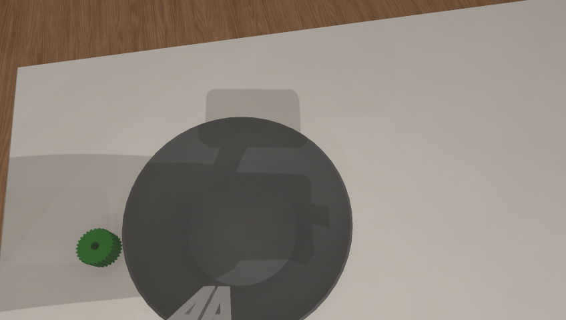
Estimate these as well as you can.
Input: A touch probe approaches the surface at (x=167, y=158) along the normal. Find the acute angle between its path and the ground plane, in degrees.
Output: 33 degrees
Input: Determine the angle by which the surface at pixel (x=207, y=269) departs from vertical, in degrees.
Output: 89 degrees
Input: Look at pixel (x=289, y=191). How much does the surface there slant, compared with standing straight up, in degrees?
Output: 44 degrees
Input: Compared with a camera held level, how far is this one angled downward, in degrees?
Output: 65 degrees
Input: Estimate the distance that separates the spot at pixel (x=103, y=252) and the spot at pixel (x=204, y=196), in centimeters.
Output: 8.6 cm
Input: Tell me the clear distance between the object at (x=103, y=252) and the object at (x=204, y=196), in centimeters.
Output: 2.9 cm
